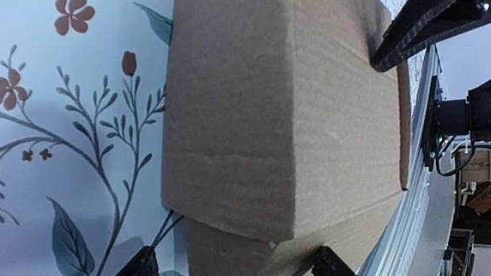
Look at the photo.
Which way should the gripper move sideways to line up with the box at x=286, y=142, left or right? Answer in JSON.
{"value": "right"}

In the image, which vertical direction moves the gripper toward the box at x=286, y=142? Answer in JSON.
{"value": "up"}

